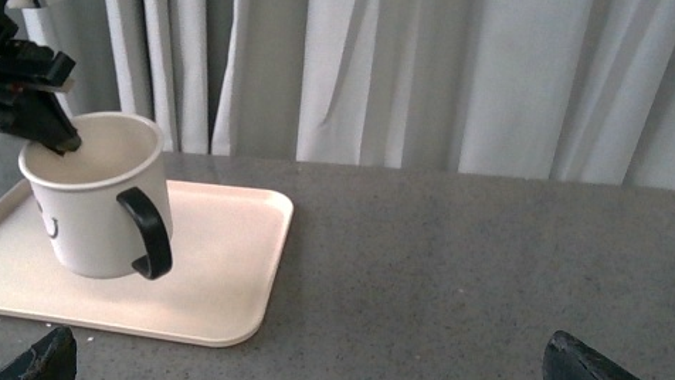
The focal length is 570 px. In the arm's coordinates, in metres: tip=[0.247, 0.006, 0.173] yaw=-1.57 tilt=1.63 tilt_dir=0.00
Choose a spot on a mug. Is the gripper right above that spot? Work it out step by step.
Mug: pixel (101, 194)
Where the gripper would land: below the picture
Gap right in the picture ≈ -0.116 m
Gap up in the picture ≈ 0.257 m
Picture right, in the arm's axes = (cos(yaw), sin(yaw)) = (cos(-1.57), sin(-1.57)) = (0.001, -1.000)
Picture up, in the arm's axes = (-sin(yaw), cos(yaw)) = (1.000, 0.001)
Move = gap right * picture right + gap up * picture up = -0.116 * (0.001, -1.000) + 0.257 * (1.000, 0.001) = (0.257, 0.116) m
Target = tip + move = (0.247, 0.006) + (0.257, 0.116) = (0.504, 0.122) m
Length of the move = sqrt(0.257^2 + 0.116^2) = 0.282 m
Lined up (within 0.02 m)? 0.282 >= 0.02, so no
